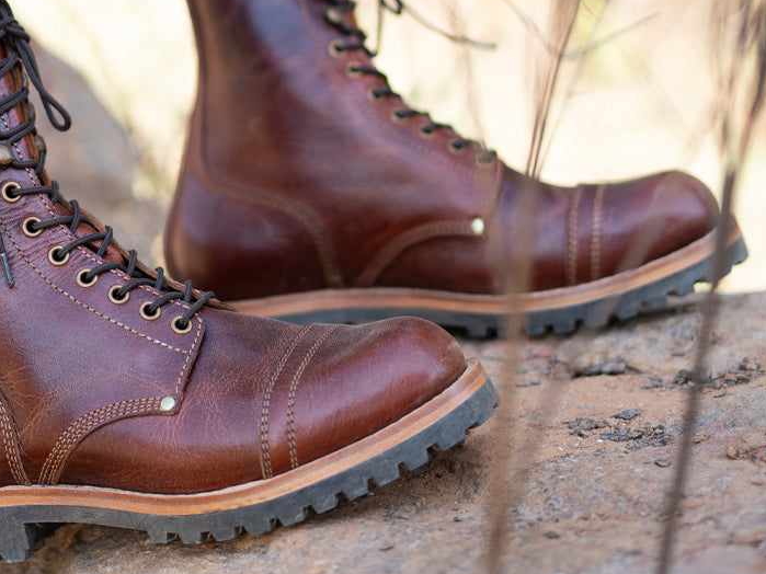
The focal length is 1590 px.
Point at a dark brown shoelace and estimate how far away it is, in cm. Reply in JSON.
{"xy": [25, 129], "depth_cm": 77.8}
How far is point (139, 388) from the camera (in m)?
0.74
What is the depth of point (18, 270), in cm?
76.1
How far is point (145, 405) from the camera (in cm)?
74.1
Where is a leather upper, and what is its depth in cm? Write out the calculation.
Location: (363, 151)
Opposite edges: (197, 47), (595, 278)
Size in pixels = sqrt((595 - 197)^2 + (278 - 47)^2) = 460 px
Actual size ≈ 26.4 cm
Depth = focal length * actual size / size in pixels = 1590 * 26.4 / 460 = 91.3 cm
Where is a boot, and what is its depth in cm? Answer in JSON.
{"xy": [89, 344], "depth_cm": 75.3}
